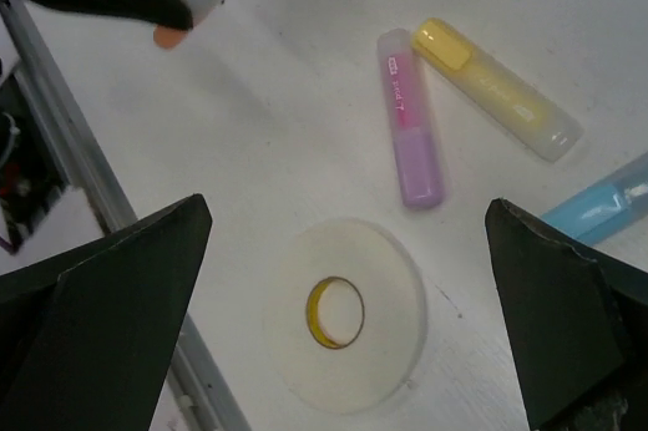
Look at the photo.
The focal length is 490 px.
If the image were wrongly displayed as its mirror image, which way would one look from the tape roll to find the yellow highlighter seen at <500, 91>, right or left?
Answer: left
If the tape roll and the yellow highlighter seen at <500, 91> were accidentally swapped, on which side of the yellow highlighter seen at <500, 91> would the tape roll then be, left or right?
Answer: right
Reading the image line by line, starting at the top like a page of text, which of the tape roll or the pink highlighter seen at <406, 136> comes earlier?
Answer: the pink highlighter
